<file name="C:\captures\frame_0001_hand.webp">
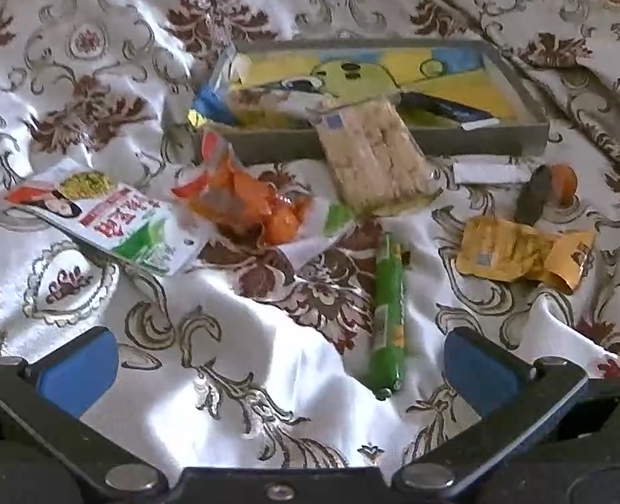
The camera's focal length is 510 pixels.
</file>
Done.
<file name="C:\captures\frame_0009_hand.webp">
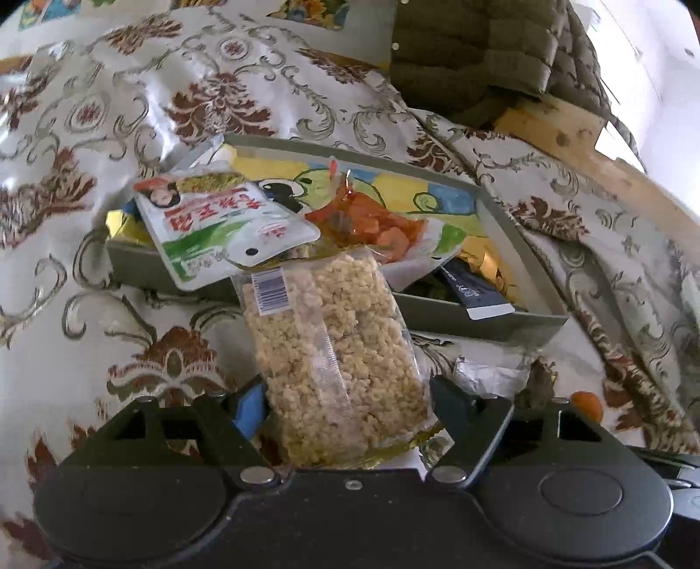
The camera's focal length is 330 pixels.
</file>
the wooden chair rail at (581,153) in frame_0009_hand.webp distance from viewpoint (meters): 0.430
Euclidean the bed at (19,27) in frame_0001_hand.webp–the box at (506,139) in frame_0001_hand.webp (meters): 0.652
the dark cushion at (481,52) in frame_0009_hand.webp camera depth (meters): 0.520
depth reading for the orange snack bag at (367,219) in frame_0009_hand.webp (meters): 0.239
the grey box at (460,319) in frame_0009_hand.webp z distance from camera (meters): 0.202
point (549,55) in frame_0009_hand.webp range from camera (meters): 0.425
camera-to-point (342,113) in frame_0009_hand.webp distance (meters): 0.464
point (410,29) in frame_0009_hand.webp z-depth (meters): 0.576
